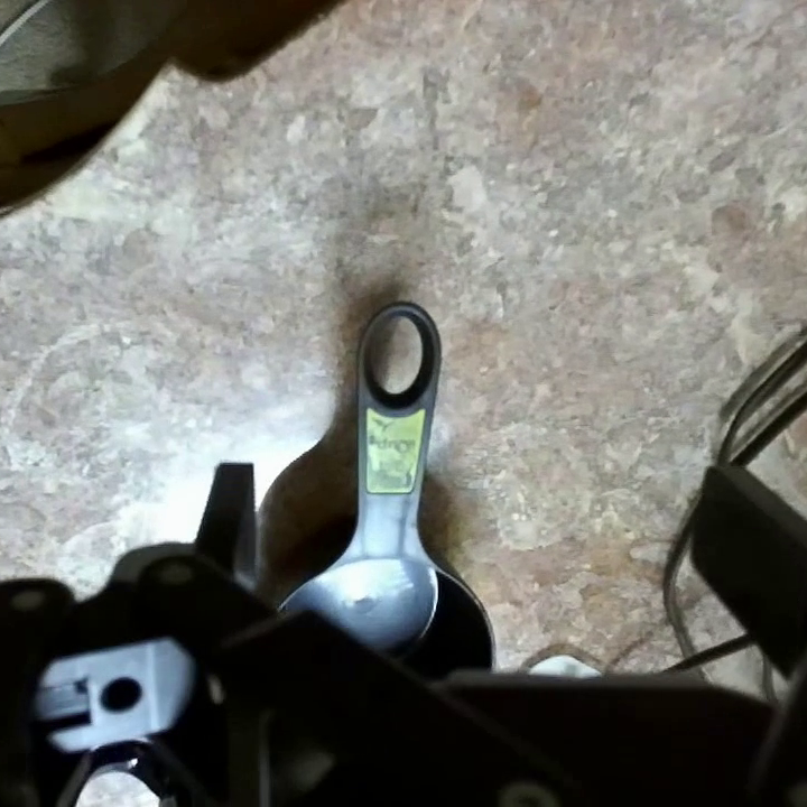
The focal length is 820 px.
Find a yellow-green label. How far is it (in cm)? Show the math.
Pixel: (395, 433)
Opposite edges: (394, 494), (395, 417)
Span in the image = sqrt((395 - 394)^2 + (494 - 417)^2) = 77 px
Real span ≈ 2.4 cm
Depth = focal length * real span / span in the image = 820 * 2.4 / 77 = 25.6 cm
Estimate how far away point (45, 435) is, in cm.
26.9
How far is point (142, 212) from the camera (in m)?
0.24
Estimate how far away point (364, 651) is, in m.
0.09
